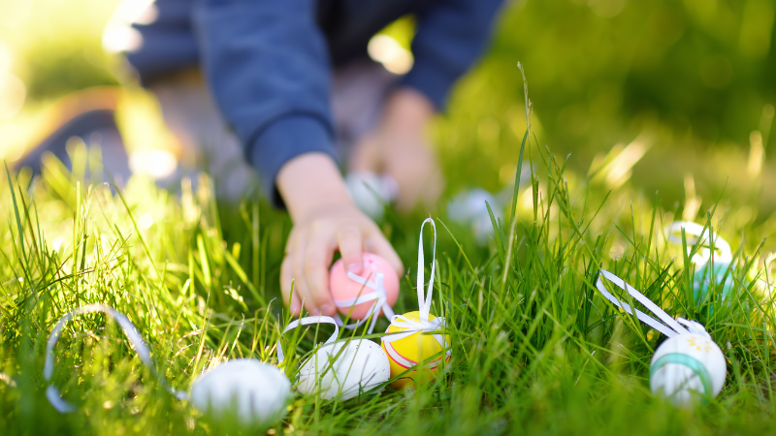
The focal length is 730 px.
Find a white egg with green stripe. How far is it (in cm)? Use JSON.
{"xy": [678, 353], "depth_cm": 38.3}
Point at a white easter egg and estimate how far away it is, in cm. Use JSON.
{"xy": [242, 391], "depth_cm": 36.2}
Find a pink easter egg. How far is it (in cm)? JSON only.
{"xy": [358, 289], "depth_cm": 45.7}
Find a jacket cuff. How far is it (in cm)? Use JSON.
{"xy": [287, 148], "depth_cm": 57.0}
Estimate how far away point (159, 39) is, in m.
0.80
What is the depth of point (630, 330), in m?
0.44
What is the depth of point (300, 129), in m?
0.58
